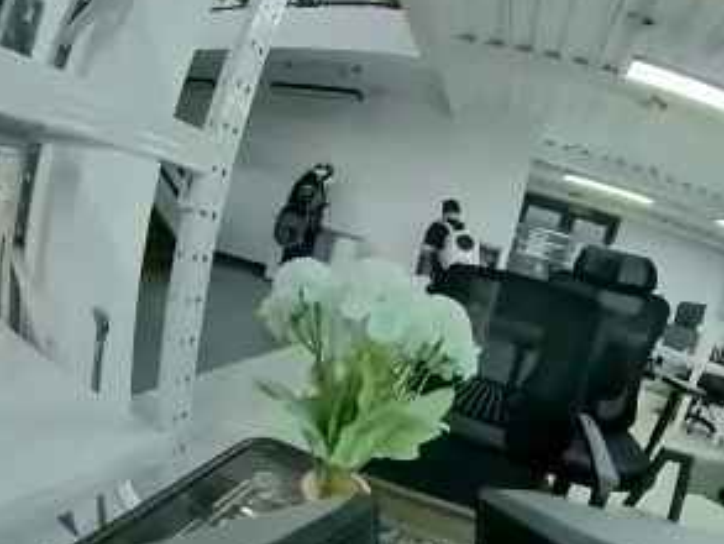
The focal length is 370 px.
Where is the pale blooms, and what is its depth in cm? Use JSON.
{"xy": [369, 325], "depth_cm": 20.3}
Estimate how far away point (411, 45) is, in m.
2.860
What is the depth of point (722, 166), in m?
3.129
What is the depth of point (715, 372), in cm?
281.0
